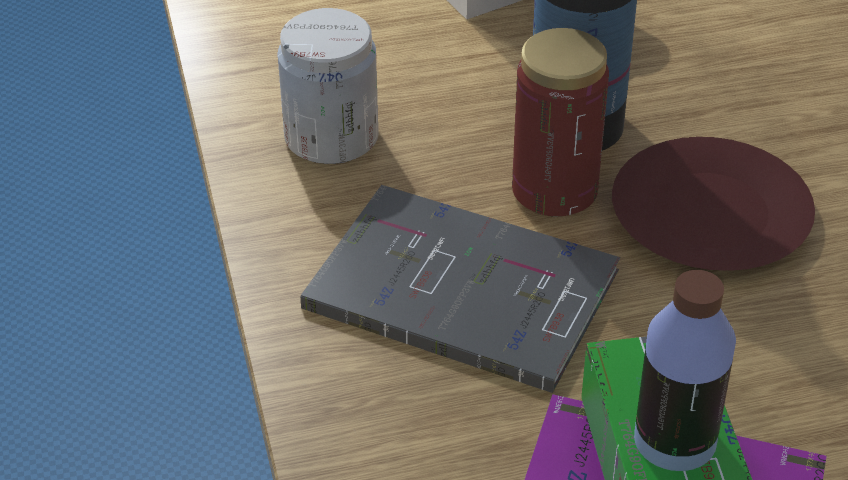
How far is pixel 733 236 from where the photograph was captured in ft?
4.496

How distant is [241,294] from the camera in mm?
1327

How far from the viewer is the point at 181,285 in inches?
96.54

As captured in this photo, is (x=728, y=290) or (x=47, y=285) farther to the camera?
(x=47, y=285)

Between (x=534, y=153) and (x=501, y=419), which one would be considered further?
(x=534, y=153)

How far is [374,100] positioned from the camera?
4.686 feet

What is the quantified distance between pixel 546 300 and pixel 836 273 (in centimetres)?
25.0

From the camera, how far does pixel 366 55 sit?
54.70 inches

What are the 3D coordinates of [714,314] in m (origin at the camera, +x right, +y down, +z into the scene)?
(0.179, 0.046, 0.992)

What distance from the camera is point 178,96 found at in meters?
2.794

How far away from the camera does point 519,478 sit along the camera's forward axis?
1186 millimetres

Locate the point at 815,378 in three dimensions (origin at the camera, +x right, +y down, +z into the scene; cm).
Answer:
(30.6, 10.8, 125.7)

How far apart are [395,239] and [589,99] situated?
0.200 m

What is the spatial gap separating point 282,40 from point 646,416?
0.515 meters

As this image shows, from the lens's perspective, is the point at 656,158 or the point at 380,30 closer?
the point at 656,158

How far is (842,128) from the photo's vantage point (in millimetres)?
1483

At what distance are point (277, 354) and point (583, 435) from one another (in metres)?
0.260
